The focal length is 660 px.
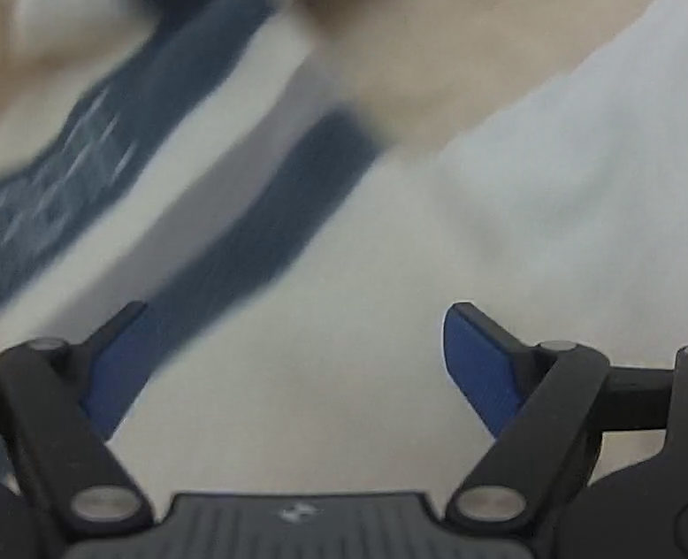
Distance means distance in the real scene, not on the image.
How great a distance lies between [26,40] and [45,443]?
1.132ft

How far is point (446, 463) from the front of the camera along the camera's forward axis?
0.566 feet

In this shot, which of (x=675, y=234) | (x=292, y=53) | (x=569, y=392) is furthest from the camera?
(x=292, y=53)

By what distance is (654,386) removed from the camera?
88mm

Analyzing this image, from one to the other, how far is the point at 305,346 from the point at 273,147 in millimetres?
82

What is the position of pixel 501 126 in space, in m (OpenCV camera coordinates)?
(0.056, -0.052, 0.223)

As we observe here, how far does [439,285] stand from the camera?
19.4 centimetres

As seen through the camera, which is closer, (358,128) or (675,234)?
(675,234)

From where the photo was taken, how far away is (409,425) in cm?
18.2

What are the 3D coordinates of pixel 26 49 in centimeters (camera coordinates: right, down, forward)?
(-19.0, -13.3, 34.5)

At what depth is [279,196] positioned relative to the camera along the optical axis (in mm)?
237

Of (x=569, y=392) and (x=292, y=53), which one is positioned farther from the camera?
(x=292, y=53)

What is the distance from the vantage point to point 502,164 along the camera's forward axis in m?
0.22

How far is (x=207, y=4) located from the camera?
0.29 m

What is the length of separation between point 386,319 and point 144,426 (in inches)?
3.80

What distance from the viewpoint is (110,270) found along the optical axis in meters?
0.26

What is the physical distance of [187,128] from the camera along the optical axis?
0.896 feet

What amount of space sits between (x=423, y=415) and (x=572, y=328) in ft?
0.16

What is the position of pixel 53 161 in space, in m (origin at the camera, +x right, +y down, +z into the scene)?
(-0.150, -0.058, 0.315)

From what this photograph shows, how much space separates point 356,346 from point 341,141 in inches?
2.98

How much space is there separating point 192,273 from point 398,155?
3.48 inches

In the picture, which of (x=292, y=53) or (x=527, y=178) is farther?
(x=292, y=53)

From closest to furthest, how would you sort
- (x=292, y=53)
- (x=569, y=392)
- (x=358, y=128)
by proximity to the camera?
1. (x=569, y=392)
2. (x=358, y=128)
3. (x=292, y=53)
